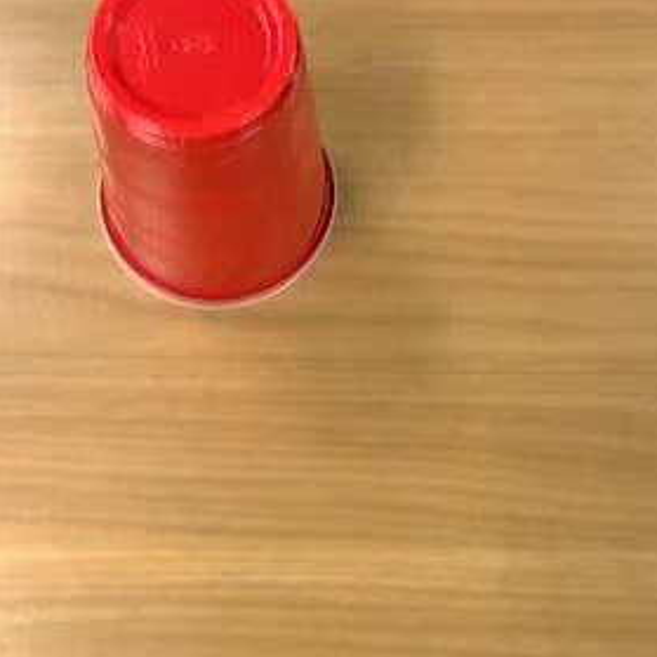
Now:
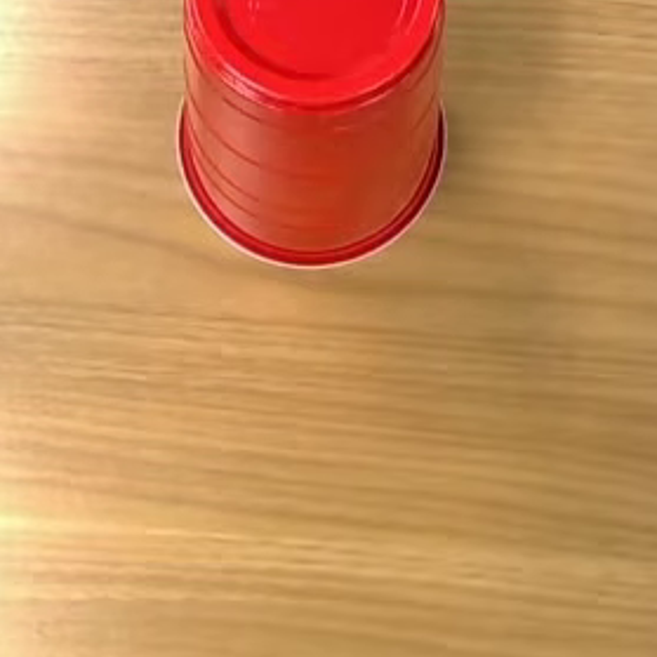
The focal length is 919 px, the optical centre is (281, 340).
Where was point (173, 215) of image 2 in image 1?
[97, 268]
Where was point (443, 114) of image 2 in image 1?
[332, 165]
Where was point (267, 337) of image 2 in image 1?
[187, 371]
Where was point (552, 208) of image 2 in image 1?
[434, 242]
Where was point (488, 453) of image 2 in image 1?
[394, 461]
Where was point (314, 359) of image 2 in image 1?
[231, 387]
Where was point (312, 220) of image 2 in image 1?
[216, 257]
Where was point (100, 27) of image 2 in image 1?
[26, 110]
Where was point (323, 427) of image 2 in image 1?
[243, 448]
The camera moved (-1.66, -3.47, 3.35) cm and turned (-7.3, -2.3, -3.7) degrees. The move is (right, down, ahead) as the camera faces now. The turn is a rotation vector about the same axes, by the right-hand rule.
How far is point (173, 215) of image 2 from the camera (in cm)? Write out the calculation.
In image 1: (97, 268)
Lens distortion: small
Corrected for the turn = (97, 268) rotated by (7.3, 2.3, 3.7) degrees = (141, 139)
Shift in y = 139 - 215 = -76 px
Pixels from centre = 139 - 340 = -201 px
Depth = (focal length * move down - pixels from centre * move ahead) / shift = (919 * (-3.47) - (-201) * 3.35) / (-76) = (-3188.93 - (-673.35)) / (-76) = -2515.58 / (-76) = 33.1 cm
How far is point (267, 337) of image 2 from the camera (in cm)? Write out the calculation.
In image 1: (187, 371)
Lens distortion: small
Corrected for the turn = (187, 371) rotated by (7.3, 2.3, 3.7) degrees = (226, 249)
Shift in y = 249 - 337 = -88 px
Pixels from centre = 249 - 340 = -91 px
Depth = (focal length * move down - pixels from centre * move ahead) / shift = (919 * (-3.47) - (-91) * 3.35) / (-88) = (-3188.93 - (-304.85)) / (-88) = -2884.08 / (-88) = 32.8 cm
